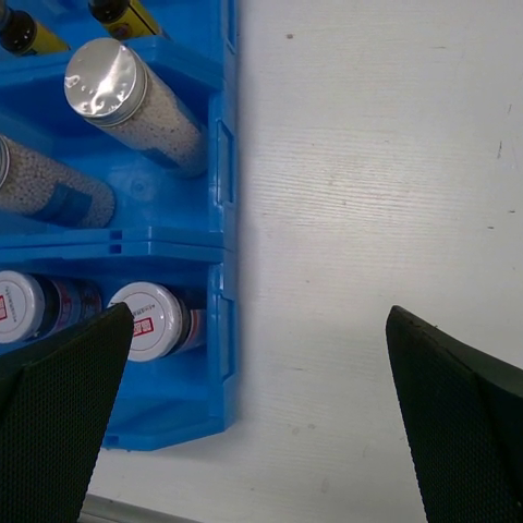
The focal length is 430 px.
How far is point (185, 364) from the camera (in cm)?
41.5
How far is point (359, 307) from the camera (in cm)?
38.5
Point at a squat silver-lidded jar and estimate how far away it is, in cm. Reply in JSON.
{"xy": [114, 92], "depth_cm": 28.6}
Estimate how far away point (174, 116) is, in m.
0.338
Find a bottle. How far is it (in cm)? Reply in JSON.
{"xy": [22, 35], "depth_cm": 36.2}
